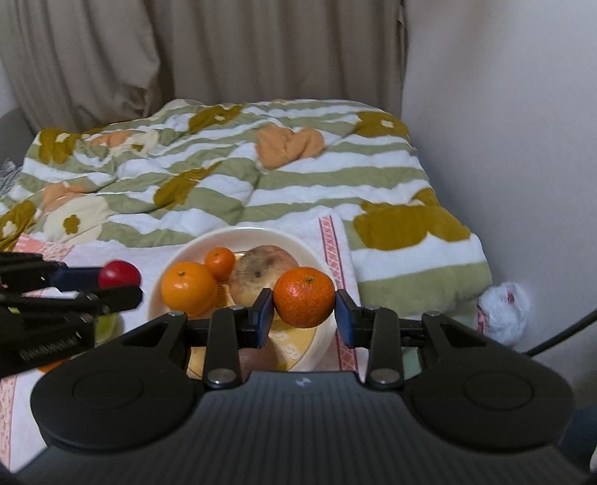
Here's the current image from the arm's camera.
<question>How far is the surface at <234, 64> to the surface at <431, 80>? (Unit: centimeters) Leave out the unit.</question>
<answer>88.0</answer>
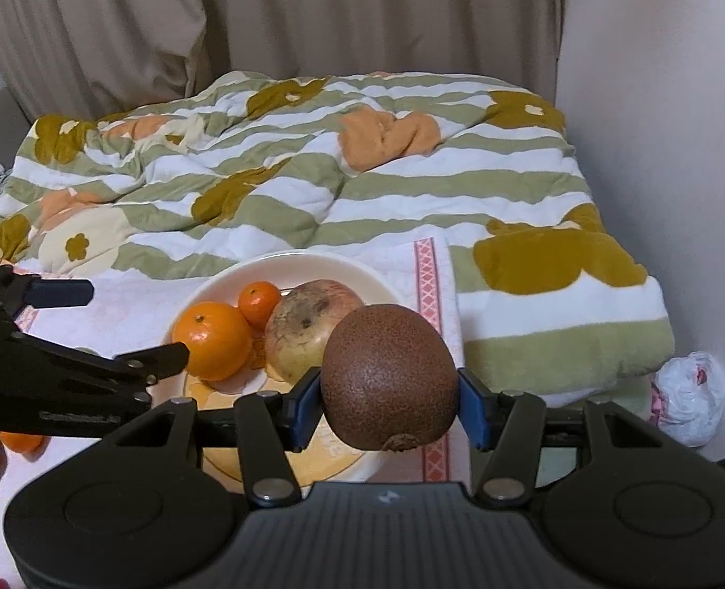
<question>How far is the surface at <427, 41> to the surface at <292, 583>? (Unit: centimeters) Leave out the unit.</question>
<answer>139.5</answer>
